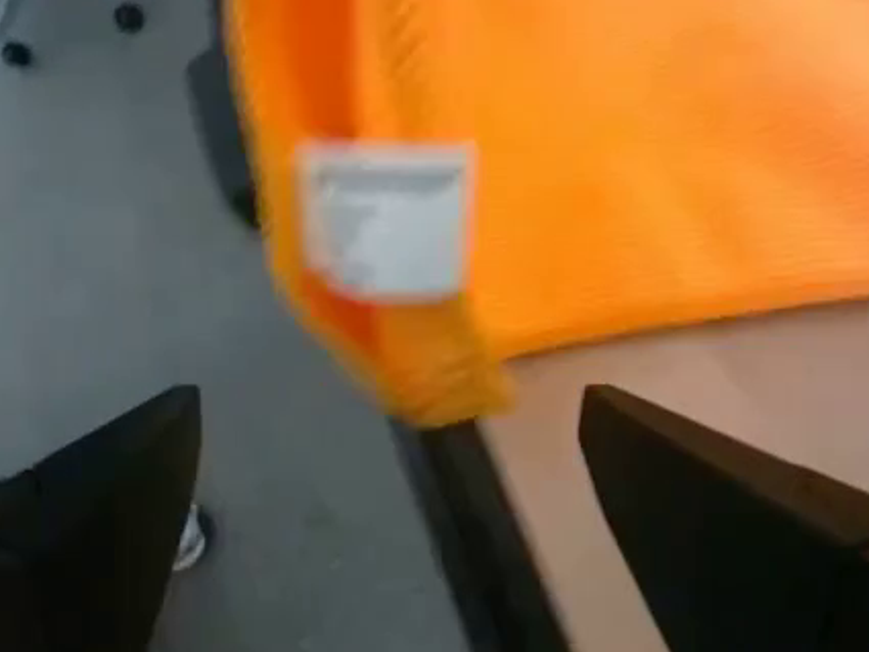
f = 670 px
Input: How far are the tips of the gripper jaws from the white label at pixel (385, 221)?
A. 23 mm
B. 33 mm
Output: B. 33 mm
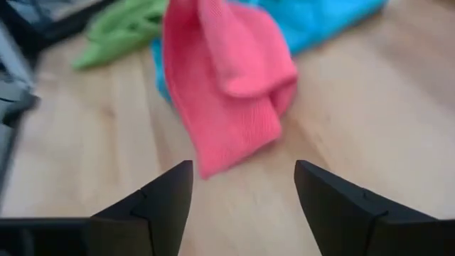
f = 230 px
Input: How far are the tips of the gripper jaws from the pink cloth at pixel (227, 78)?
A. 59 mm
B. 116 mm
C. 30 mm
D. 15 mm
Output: B. 116 mm
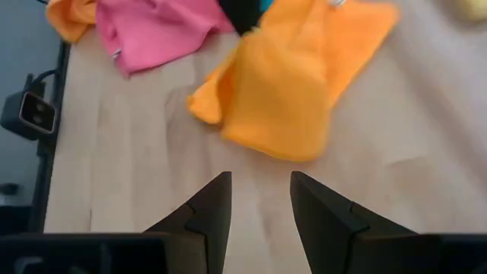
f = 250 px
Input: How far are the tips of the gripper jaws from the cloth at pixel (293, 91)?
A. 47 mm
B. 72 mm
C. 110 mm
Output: C. 110 mm
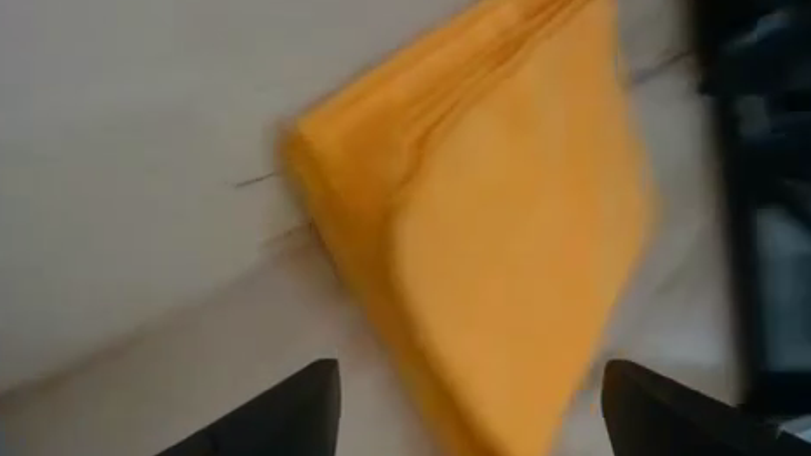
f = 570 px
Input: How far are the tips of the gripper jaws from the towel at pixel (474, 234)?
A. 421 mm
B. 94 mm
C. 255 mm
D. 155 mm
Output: B. 94 mm
